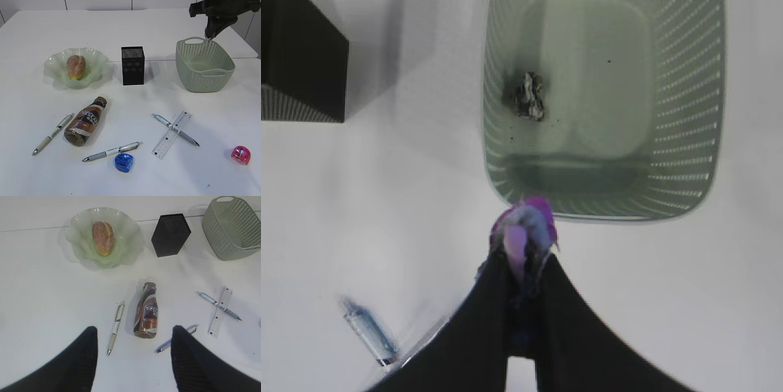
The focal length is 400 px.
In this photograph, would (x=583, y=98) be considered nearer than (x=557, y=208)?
No

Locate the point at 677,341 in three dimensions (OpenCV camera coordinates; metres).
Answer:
(0.128, 0.133, 0.336)

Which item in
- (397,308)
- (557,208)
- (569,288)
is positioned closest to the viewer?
(569,288)

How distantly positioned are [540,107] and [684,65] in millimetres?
116

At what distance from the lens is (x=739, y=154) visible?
34.8 centimetres

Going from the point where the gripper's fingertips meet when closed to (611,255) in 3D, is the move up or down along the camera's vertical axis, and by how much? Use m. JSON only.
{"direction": "down", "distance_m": 0.038}

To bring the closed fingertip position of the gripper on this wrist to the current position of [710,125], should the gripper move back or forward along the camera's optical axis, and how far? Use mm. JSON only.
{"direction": "forward", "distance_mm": 146}

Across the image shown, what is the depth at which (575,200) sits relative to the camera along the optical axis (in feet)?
1.07

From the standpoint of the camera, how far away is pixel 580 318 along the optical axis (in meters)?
0.08

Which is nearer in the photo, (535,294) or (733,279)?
(535,294)

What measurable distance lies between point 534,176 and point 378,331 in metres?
0.18

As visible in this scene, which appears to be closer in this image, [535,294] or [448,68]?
[535,294]

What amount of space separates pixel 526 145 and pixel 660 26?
0.15m

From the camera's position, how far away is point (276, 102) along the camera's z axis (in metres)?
0.27

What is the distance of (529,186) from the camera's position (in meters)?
0.34

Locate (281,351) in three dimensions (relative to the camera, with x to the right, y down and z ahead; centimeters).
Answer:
(-19.4, 13.8, 32.4)

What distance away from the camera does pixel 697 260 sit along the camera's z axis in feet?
1.12

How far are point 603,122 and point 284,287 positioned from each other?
297 mm

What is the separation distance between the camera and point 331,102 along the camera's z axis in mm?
313

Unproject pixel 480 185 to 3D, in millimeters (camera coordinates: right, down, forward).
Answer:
(-36, 4, 339)

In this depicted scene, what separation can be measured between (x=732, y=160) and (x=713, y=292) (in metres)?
0.11

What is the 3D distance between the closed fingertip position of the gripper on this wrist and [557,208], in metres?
0.16

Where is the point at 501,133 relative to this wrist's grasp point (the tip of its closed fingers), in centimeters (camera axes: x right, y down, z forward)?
(-1.7, -6.5, 21.3)

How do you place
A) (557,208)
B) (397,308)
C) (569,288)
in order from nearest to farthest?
(569,288), (557,208), (397,308)

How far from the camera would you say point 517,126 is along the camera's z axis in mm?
340

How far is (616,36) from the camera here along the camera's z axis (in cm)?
34.9

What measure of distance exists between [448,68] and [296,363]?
27.1 cm
